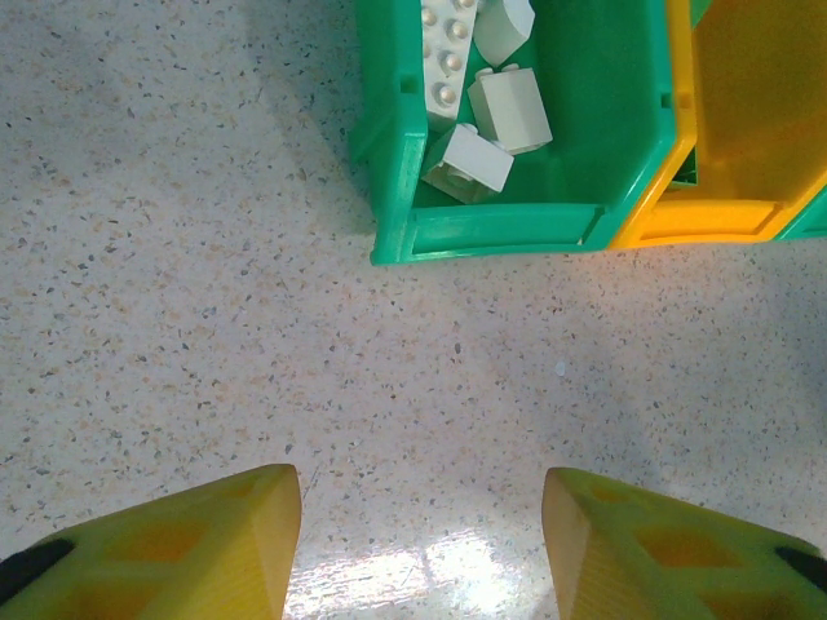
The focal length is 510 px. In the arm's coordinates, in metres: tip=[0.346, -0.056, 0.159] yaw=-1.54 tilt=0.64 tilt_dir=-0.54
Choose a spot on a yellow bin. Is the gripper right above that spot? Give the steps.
Yellow bin: pixel (759, 51)
Spot straight below the gripper: (303, 399)
Offset right in the image: about 0.245 m
Offset up in the image: about 0.191 m
Image right, in the arm's axes = (cos(yaw), sin(yaw)) = (cos(-1.54), sin(-1.54)) = (0.031, -1.000)
Image up, in the arm's axes = (-sin(yaw), cos(yaw)) = (1.000, 0.031)
Move = offset right * image right + offset up * image up = 0.245 * (0.031, -1.000) + 0.191 * (1.000, 0.031) = (0.199, -0.239) m
New position = tip + move = (0.346, -0.056) + (0.199, -0.239) = (0.545, -0.295) m
Length of the move = sqrt(0.199^2 + (-0.239)^2) = 0.311 m
Lined up (within 0.02 m)? 0.311 >= 0.02, so no
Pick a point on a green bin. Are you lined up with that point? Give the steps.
Green bin: pixel (596, 52)
Spot straight below the gripper: (303, 399)
Offset right in the image: about 0.122 m
Offset up in the image: about 0.159 m
Image right, in the arm's axes = (cos(yaw), sin(yaw)) = (cos(-1.54), sin(-1.54)) = (0.031, -1.000)
Image up, in the arm's axes = (-sin(yaw), cos(yaw)) = (1.000, 0.031)
Move = offset right * image right + offset up * image up = 0.122 * (0.031, -1.000) + 0.159 * (1.000, 0.031) = (0.163, -0.117) m
New position = tip + move = (0.346, -0.056) + (0.163, -0.117) = (0.509, -0.173) m
Length of the move = sqrt(0.163^2 + (-0.117)^2) = 0.201 m
Lined up (within 0.02 m)? 0.201 >= 0.02, so no
